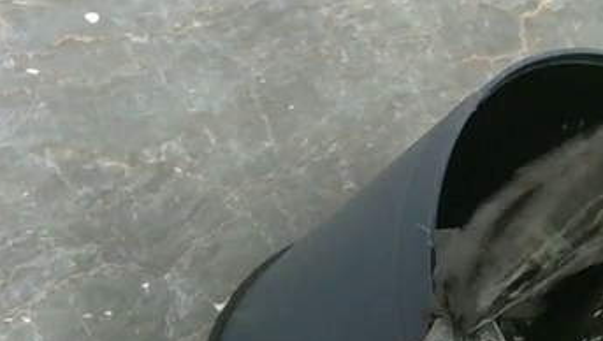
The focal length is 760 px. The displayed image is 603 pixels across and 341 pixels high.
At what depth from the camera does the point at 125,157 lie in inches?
19.73

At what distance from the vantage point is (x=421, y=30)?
25.01 inches

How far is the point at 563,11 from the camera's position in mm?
717

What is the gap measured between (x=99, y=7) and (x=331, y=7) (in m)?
0.168

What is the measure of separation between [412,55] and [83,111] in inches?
10.02

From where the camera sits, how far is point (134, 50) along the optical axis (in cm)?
53.3

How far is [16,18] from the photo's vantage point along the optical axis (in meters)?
0.514

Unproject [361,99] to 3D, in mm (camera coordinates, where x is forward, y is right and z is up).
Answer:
(584, 47, 53)

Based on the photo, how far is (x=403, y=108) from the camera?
0.596 m

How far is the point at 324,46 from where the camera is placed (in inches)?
23.25

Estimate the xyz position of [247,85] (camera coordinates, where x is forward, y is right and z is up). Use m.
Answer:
(0.553, -0.034, 0.058)

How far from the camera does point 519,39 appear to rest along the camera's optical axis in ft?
2.223

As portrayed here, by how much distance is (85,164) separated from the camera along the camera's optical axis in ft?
1.610

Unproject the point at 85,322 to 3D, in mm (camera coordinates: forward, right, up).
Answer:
(453, -116, -86)
